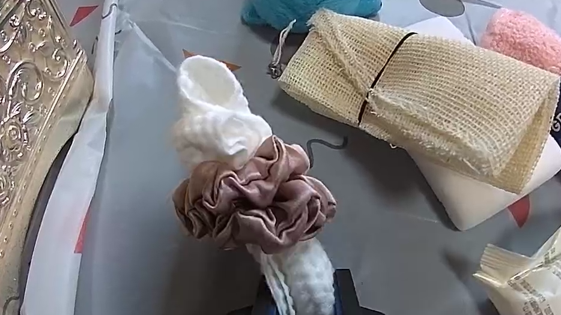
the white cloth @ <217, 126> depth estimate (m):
0.098
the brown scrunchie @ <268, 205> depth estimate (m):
0.099
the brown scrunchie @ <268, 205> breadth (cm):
2.4
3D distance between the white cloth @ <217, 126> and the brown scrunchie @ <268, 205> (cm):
2.5
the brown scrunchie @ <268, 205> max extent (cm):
4.2
